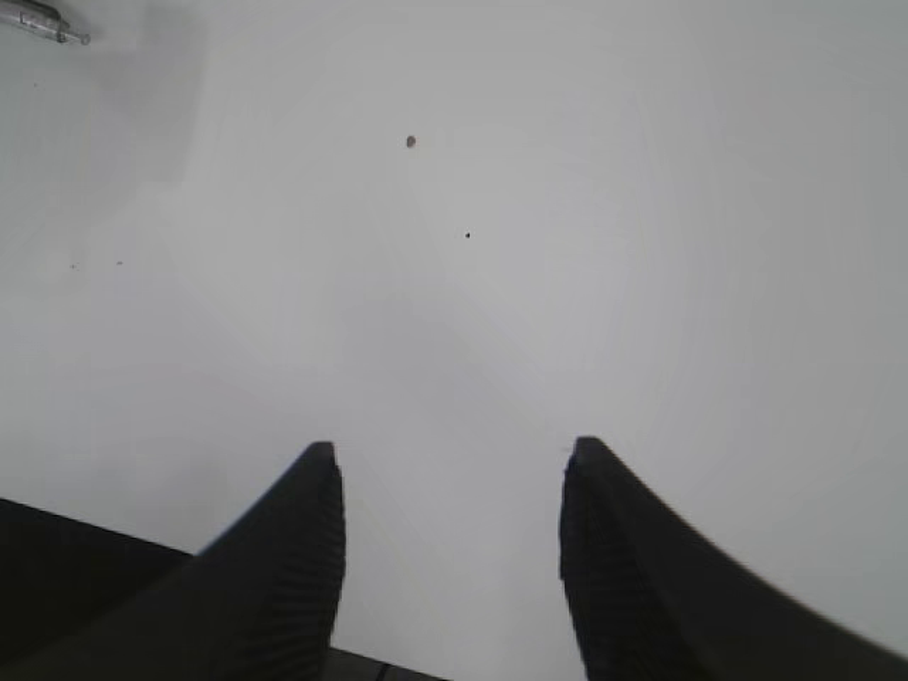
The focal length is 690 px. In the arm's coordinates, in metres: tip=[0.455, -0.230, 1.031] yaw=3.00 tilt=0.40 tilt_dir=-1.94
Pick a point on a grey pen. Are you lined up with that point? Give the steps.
Grey pen: pixel (46, 24)
Where the gripper would land: (397, 343)
Offset right in the picture ≈ -0.171 m
Offset up in the picture ≈ 0.158 m
Picture right, in the arm's axes = (cos(yaw), sin(yaw)) = (cos(3.00), sin(3.00)) = (-0.990, 0.141)
Picture up, in the arm's axes = (-sin(yaw), cos(yaw)) = (-0.141, -0.990)
Move = offset right * picture right + offset up * picture up = -0.171 * (-0.990, 0.141) + 0.158 * (-0.141, -0.990) = (0.147, -0.181) m
Target = tip + move = (0.455, -0.230) + (0.147, -0.181) = (0.602, -0.411) m
Length of the move = sqrt(0.147^2 + (-0.181)^2) = 0.233 m
Lined up (within 0.02 m)? 0.233 >= 0.02, so no
